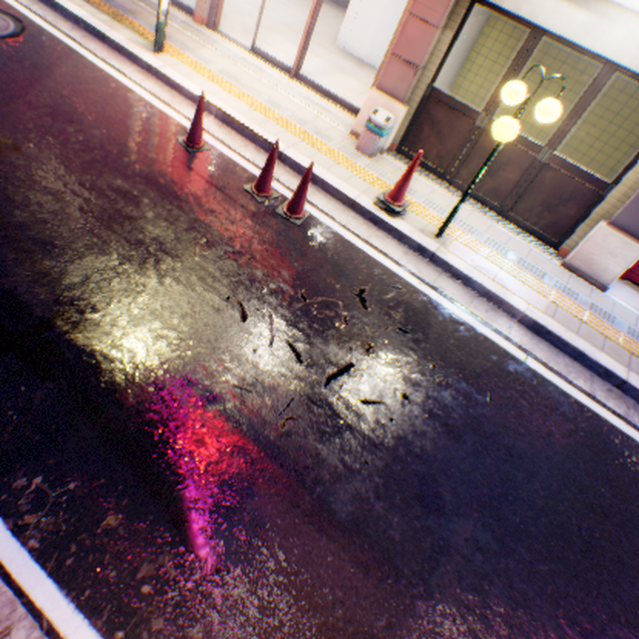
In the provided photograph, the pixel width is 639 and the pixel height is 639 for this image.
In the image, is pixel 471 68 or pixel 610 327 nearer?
pixel 610 327

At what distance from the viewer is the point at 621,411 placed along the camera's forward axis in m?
6.40

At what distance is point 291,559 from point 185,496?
0.94 metres

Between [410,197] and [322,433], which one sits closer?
[322,433]

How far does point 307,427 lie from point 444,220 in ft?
12.6

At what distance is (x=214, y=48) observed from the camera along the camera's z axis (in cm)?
908

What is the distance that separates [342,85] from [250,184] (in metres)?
4.46

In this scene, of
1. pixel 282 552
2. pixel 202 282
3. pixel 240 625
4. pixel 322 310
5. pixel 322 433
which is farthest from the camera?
pixel 322 310

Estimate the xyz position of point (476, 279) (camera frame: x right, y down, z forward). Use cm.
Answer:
(208, -57, 686)

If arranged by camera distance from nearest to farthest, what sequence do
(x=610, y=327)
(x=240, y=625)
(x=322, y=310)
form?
(x=240, y=625), (x=322, y=310), (x=610, y=327)

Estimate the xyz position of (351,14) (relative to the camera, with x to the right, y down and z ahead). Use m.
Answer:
(0.70, -6.92, 10.76)

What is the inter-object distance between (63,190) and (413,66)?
5408 mm

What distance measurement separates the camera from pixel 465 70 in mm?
9908

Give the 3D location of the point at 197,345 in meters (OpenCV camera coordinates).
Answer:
(-1.22, 0.25, 4.82)

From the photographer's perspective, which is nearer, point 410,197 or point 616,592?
point 616,592

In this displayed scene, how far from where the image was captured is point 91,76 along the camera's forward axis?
7377 millimetres

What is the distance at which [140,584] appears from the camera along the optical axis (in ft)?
11.2

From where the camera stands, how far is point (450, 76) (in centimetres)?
960

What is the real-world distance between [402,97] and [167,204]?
13.9 ft

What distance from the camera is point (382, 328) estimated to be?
233 inches

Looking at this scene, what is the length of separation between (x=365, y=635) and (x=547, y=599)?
5.59 ft

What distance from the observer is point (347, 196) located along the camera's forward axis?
23.6 feet

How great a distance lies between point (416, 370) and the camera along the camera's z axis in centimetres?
566
